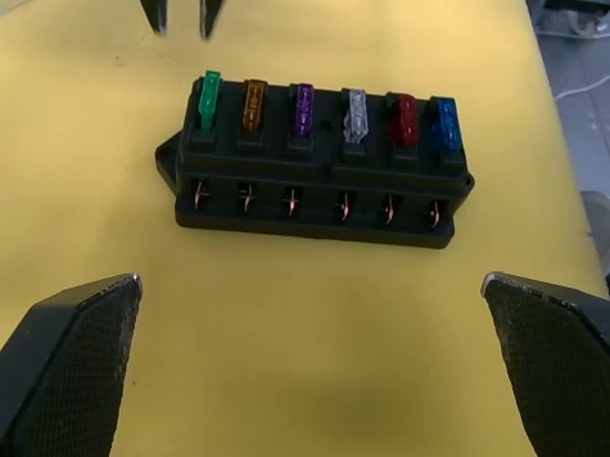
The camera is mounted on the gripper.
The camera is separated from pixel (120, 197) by 181 millimetres.
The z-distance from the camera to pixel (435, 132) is 175 millimetres.
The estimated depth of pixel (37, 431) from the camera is 57 millimetres.
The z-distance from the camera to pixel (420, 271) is 186 millimetres.
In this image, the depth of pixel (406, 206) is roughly 176 millimetres.
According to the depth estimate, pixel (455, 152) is 168 millimetres from the camera.
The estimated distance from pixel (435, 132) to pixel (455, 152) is 11 millimetres.
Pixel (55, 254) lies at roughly 164 millimetres from the camera.
